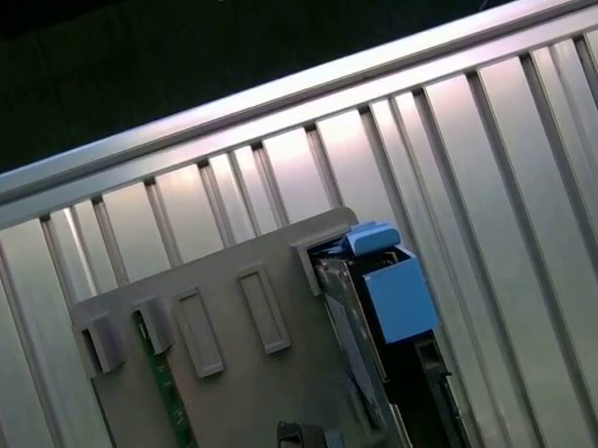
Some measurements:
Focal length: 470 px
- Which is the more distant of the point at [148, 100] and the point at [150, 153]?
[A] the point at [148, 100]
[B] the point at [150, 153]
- A
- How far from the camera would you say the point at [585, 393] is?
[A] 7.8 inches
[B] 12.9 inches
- B
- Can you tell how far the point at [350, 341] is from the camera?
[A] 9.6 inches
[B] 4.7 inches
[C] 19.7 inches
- A
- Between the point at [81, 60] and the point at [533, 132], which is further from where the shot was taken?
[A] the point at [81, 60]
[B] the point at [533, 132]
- A
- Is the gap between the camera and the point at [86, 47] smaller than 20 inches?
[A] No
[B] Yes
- A
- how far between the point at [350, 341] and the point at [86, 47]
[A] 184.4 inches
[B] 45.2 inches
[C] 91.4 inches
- B
